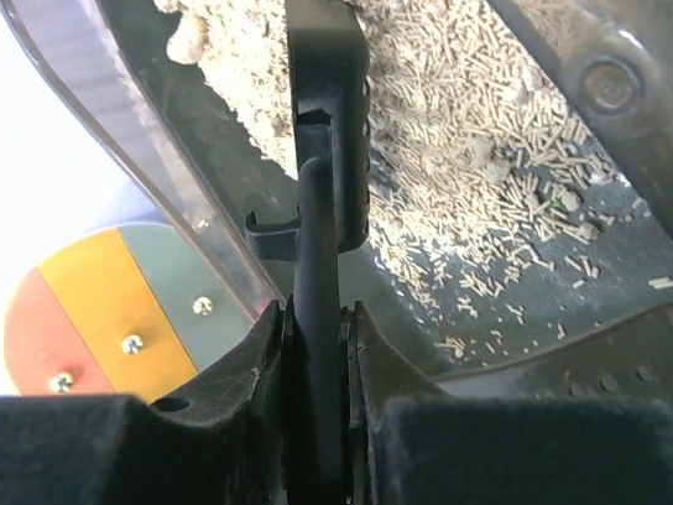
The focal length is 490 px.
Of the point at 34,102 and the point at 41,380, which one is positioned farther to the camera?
the point at 34,102

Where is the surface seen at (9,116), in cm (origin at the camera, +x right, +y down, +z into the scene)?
(-40.0, -16.6, 59.1)

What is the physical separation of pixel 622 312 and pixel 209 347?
446 millimetres

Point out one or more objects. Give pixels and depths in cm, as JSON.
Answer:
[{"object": "scoop", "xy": [327, 98], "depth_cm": 15.5}]

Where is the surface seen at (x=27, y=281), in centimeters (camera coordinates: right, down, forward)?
(-29.4, 2.8, 46.2)

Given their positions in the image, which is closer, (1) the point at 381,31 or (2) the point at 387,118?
(1) the point at 381,31

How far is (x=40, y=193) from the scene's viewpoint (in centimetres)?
60.9

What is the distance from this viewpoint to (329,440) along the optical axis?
0.10 m

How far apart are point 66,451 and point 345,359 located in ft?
0.27

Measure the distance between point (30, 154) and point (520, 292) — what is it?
2.049 ft

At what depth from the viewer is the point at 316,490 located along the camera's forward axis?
9.2 cm

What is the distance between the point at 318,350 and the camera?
4.42 inches

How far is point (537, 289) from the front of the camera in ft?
0.64

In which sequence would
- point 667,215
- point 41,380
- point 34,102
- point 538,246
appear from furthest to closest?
1. point 34,102
2. point 41,380
3. point 538,246
4. point 667,215

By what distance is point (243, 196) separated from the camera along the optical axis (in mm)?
287

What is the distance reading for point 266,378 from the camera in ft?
0.29

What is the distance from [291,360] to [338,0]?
0.13 m

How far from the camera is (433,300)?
260 millimetres
